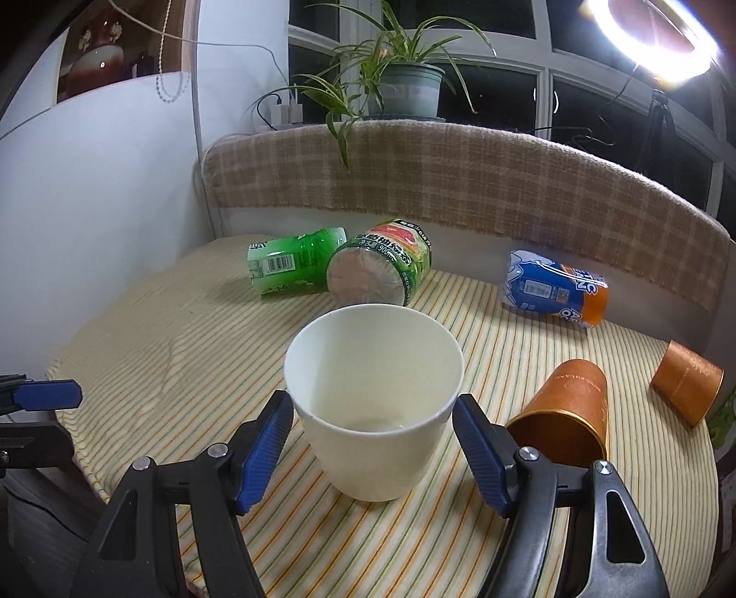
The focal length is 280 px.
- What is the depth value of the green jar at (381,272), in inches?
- 9.3 inches.
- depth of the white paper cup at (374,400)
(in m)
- 0.166 meters.
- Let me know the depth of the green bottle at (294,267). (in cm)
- 30.1 centimeters.
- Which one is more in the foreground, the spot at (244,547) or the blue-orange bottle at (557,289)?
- The spot at (244,547).
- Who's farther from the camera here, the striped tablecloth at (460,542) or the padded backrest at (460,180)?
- The padded backrest.
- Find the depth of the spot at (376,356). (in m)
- 0.154 meters.
